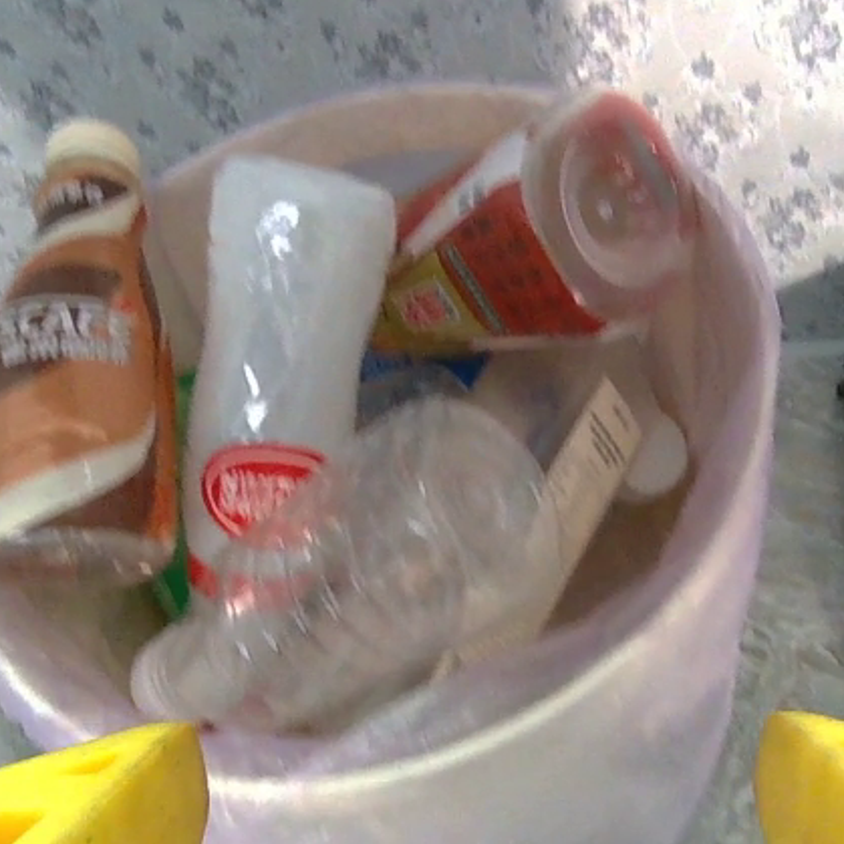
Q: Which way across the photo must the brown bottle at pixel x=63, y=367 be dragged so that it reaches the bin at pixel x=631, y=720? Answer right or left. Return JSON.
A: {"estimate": "right"}
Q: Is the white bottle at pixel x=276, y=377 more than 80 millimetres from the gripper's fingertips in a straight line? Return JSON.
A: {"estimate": true}
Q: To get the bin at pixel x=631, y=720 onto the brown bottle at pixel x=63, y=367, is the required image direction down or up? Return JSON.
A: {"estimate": "up"}
